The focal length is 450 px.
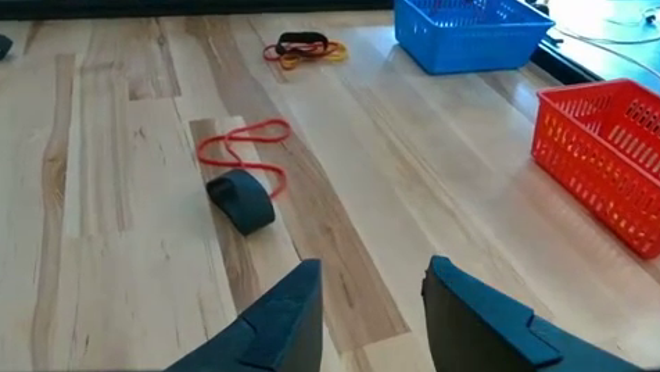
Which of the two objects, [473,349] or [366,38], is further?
[366,38]

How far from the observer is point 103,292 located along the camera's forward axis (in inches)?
9.58

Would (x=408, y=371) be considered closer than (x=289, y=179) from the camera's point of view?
Yes

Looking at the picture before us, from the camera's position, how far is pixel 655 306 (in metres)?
0.28

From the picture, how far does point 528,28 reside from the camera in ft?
1.56

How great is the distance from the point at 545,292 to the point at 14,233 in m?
0.32

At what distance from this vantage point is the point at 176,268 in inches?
10.25

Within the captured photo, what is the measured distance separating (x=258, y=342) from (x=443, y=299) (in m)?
0.04

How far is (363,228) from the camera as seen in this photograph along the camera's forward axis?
30.1 centimetres

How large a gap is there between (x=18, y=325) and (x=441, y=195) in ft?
0.89

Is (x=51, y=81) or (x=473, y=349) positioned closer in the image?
(x=473, y=349)

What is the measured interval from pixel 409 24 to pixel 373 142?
0.610ft

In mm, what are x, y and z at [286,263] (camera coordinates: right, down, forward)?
(-26, 47, 271)

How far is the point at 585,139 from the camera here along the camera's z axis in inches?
12.66

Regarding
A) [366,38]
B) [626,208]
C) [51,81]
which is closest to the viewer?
[626,208]

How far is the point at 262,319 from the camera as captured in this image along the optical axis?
71 millimetres

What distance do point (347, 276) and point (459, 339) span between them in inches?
7.54

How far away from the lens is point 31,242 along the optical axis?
0.26 m

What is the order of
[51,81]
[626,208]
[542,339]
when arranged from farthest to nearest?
1. [51,81]
2. [626,208]
3. [542,339]

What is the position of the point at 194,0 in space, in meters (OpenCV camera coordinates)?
(-0.157, -0.215, 0.530)

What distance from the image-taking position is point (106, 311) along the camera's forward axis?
0.770ft

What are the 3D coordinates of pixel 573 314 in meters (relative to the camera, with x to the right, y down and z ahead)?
(0.146, 0.077, 0.264)

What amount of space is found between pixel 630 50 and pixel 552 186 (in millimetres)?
3374
